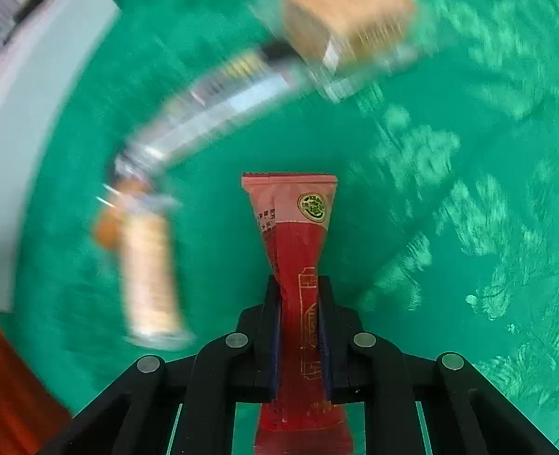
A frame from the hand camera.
3D distance between the point at <185, 3> and the point at <427, 395>: 396 mm
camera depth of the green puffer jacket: No green puffer jacket in view
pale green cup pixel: Not in view
red snack packet position in the image: <299, 275>
